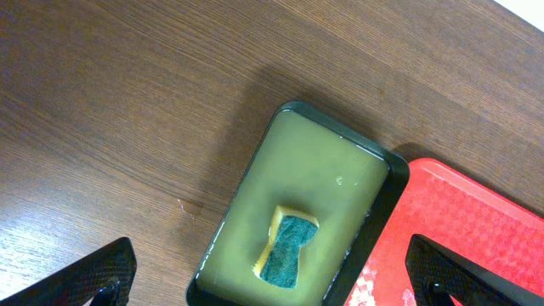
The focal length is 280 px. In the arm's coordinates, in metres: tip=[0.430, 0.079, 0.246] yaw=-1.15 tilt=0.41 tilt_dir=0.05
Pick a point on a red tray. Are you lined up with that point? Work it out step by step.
Red tray: at (448, 209)
Going straight down, the gripper lands at: (241, 165)
Error right in the picture ≈ 0.297 m
Error up in the picture ≈ -0.067 m
Picture right, in the arm's axes = (cos(yaw), sin(yaw)) = (cos(-1.15), sin(-1.15)) = (0.408, -0.913)
Picture up, in the arm's axes = (-sin(yaw), cos(yaw)) = (0.913, 0.408)
Move = error right * picture right + error up * picture up = 0.297 * (0.408, -0.913) + (-0.067) * (0.913, 0.408) = (0.060, -0.298) m
New position = tip + move = (0.430, 0.079) + (0.060, -0.298) = (0.490, -0.219) m
Distance to move = sqrt(0.060^2 + (-0.298)^2) = 0.304 m
Lined up (within 0.02 m)? 0.304 >= 0.02, so no
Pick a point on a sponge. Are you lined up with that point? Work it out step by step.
Sponge: at (293, 226)
Going straight down, the gripper lands at: (241, 165)
Error right in the picture ≈ 0.061 m
Error up in the picture ≈ -0.072 m
Picture right, in the arm's axes = (cos(yaw), sin(yaw)) = (cos(-1.15), sin(-1.15)) = (0.408, -0.913)
Picture up, in the arm's axes = (-sin(yaw), cos(yaw)) = (0.913, 0.408)
Move = error right * picture right + error up * picture up = 0.061 * (0.408, -0.913) + (-0.072) * (0.913, 0.408) = (-0.041, -0.085) m
New position = tip + move = (0.430, 0.079) + (-0.041, -0.085) = (0.389, -0.006) m
Distance to move = sqrt((-0.041)^2 + (-0.085)^2) = 0.094 m
Lined up (within 0.02 m)? 0.094 >= 0.02, so no
